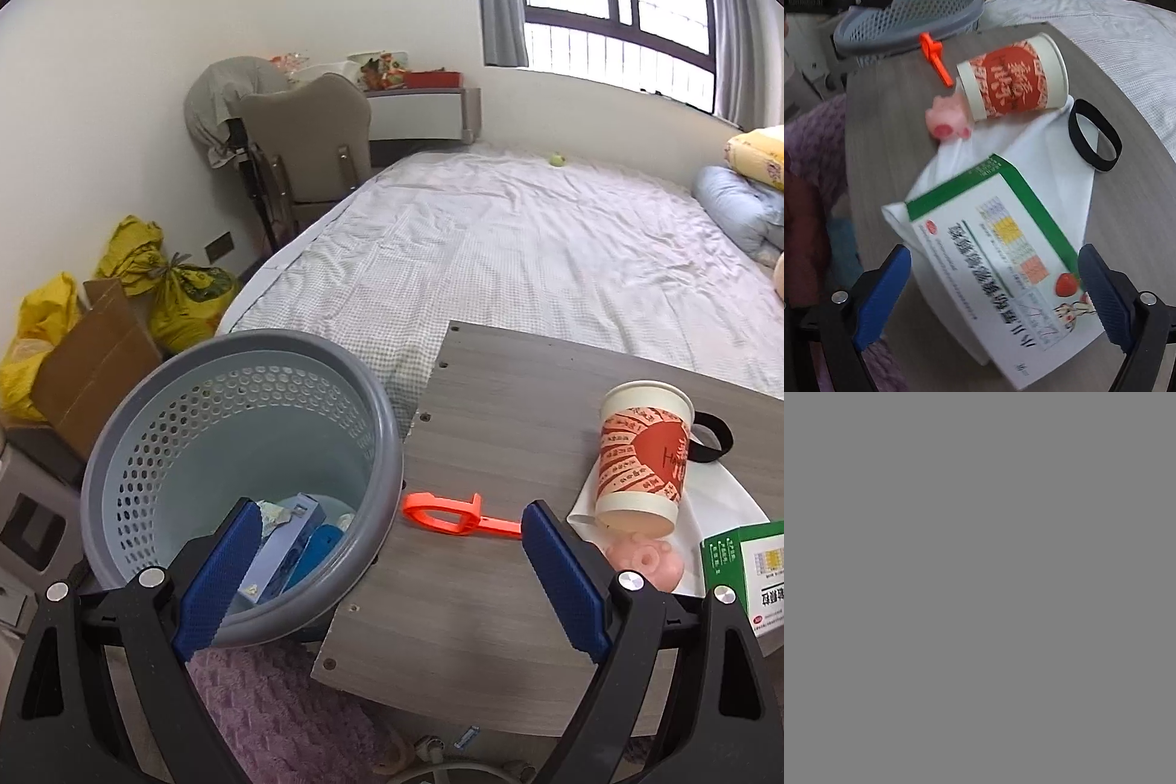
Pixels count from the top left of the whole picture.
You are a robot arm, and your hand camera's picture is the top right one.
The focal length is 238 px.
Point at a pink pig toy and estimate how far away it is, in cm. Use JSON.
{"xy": [948, 115], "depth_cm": 17.7}
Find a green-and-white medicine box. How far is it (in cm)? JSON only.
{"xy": [993, 255], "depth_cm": 13.7}
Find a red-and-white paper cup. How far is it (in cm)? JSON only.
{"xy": [1013, 77], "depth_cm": 17.0}
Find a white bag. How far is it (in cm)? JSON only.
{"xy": [1031, 143], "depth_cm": 20.2}
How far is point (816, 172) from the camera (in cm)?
32.3
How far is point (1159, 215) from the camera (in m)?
0.179
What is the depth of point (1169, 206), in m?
0.182
